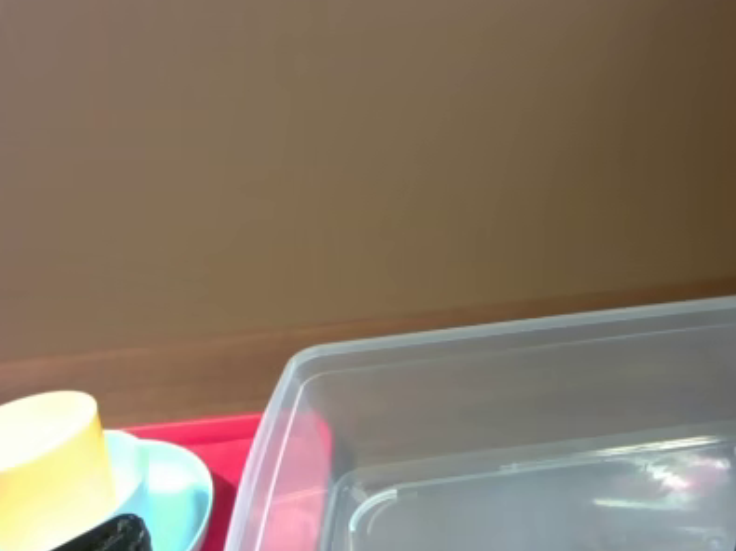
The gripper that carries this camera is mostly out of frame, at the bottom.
Measured from the camera, the cup @ column 19, row 464 is 28.8 centimetres away.
Horizontally, the cup @ column 19, row 464 is offset from the gripper to the left.
